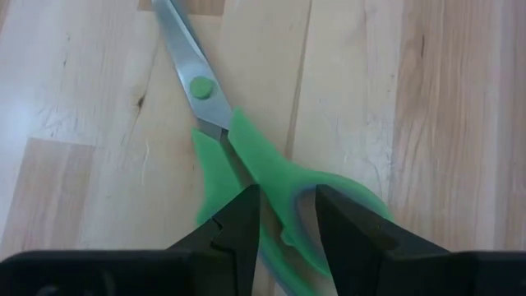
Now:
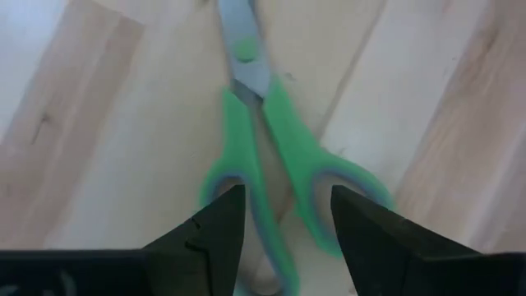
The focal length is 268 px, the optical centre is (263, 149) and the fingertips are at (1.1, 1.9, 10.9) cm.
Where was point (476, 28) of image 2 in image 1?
[402, 40]
